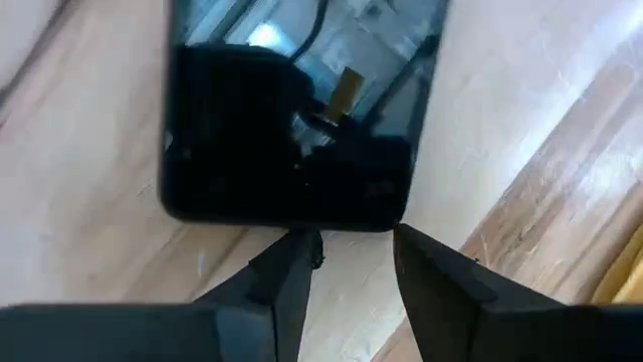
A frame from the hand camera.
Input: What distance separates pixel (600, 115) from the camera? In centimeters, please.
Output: 9.7 centimeters
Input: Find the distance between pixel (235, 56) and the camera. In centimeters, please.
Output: 7.9 centimeters
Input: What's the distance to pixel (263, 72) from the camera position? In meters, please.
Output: 0.081 meters
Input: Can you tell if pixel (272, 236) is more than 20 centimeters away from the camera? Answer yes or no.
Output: no
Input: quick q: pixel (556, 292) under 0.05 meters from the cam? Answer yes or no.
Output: no
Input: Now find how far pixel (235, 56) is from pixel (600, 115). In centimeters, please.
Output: 10.7 centimeters
